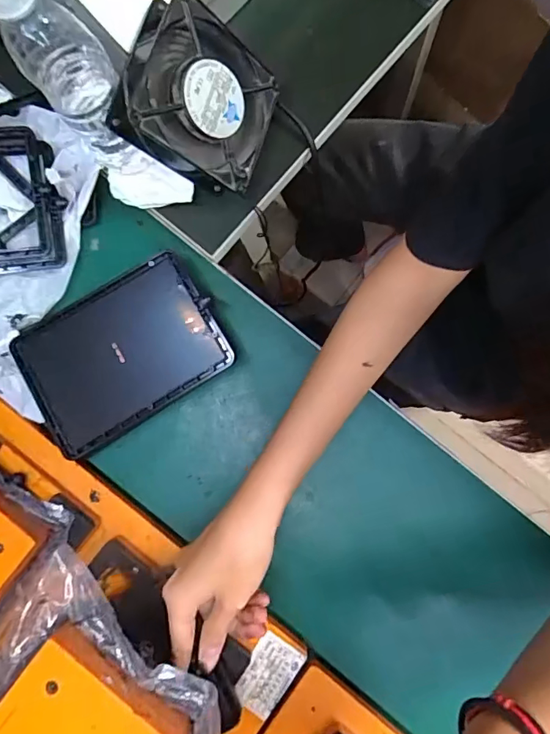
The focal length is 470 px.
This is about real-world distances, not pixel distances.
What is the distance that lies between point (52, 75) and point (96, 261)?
0.530ft

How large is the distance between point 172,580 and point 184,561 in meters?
0.014

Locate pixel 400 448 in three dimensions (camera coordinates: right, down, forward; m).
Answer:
(0.121, 0.074, 0.447)

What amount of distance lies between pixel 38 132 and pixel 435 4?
1.330ft

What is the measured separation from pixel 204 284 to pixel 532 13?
86.2 centimetres

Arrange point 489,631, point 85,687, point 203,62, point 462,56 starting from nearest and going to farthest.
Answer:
point 85,687 < point 203,62 < point 489,631 < point 462,56

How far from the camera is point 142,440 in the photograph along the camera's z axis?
17.55 inches

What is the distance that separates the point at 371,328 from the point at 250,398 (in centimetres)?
14.3

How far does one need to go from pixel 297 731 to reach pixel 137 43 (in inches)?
21.86

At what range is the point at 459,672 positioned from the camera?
1.361 ft

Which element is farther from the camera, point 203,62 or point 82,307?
point 82,307

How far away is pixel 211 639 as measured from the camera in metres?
0.377

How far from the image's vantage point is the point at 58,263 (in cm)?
44.9

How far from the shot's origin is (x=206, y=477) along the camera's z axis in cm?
43.8

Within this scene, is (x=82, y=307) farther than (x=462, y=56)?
No

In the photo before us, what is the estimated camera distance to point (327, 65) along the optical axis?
440mm

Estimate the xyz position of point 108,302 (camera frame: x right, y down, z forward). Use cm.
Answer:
(-14.4, -6.0, 42.5)

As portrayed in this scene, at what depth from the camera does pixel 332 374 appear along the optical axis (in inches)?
13.78

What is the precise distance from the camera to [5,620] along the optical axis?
412 millimetres

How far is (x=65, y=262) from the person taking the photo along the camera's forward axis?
44.9cm

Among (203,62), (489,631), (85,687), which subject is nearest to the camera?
(85,687)

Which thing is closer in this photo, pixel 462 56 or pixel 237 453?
pixel 237 453

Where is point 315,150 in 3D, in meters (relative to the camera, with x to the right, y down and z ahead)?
(0.041, -0.216, 0.436)
